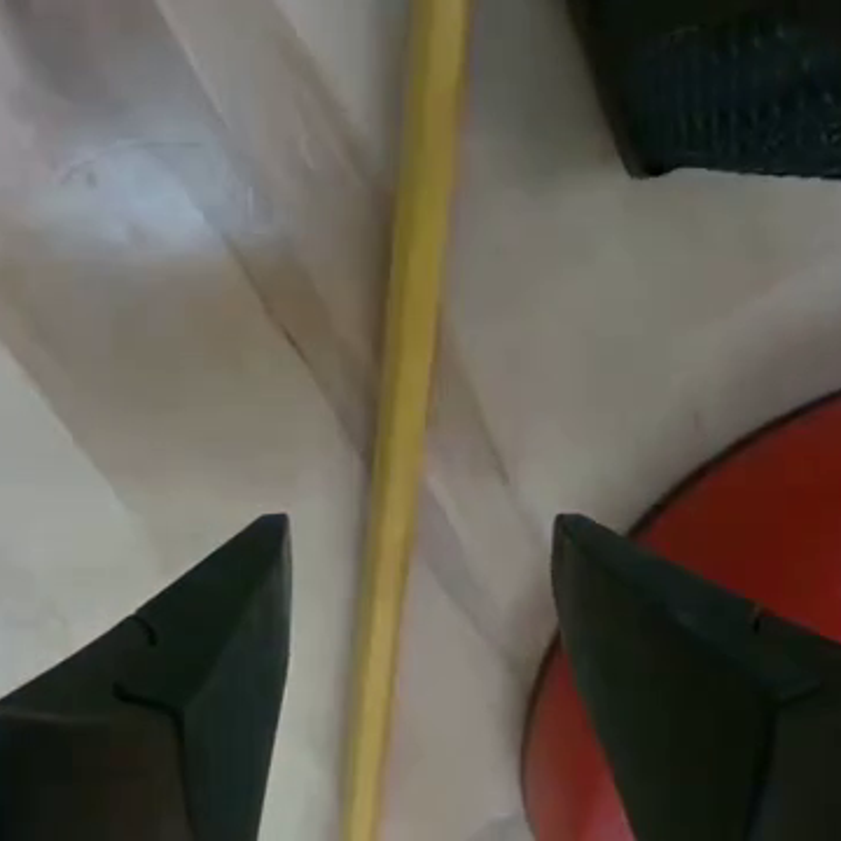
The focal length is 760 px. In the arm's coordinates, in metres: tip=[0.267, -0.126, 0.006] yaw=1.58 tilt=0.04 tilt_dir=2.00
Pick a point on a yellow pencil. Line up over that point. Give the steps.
Yellow pencil: pixel (402, 372)
Spot straight below the gripper: (429, 488)
Gap right in the image ≈ -0.005 m
Gap up in the image ≈ 0.021 m
Image right, in the arm's axes = (cos(yaw), sin(yaw)) = (cos(1.58), sin(1.58)) = (-0.009, 1.000)
Image up, in the arm's axes = (-sin(yaw), cos(yaw)) = (-1.000, -0.009)
Move = gap right * image right + gap up * image up = -0.005 * (-0.009, 1.000) + 0.021 * (-1.000, -0.009) = (-0.021, -0.005) m
Target = tip + move = (0.267, -0.126) + (-0.021, -0.005) = (0.246, -0.131) m
Length of the move = sqrt((-0.021)^2 + (-0.005)^2) = 0.022 m
Lined up before the move (within 0.02 m)? 0.022 >= 0.02, so no
